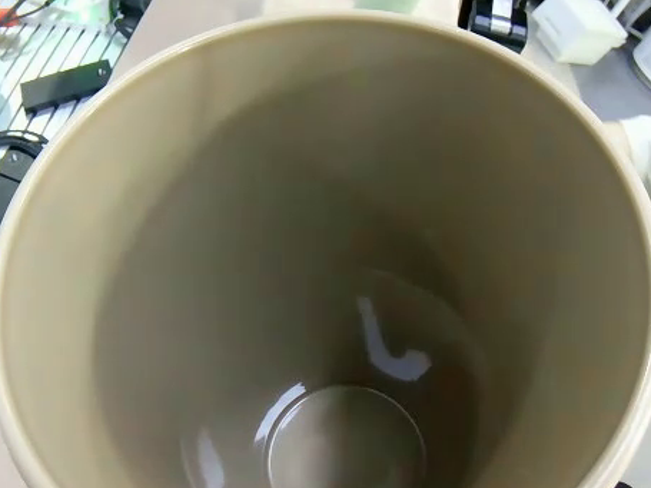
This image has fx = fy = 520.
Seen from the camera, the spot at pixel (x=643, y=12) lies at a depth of 264.5 cm.
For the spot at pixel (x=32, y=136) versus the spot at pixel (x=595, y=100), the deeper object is the spot at pixel (x=595, y=100).
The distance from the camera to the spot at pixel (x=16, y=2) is 70.4 cm.
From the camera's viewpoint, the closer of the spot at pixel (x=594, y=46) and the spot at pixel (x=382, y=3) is the spot at pixel (x=382, y=3).
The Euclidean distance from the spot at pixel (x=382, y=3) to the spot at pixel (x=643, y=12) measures 309.5 cm.
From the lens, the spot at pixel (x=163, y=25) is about 61.7 cm away.
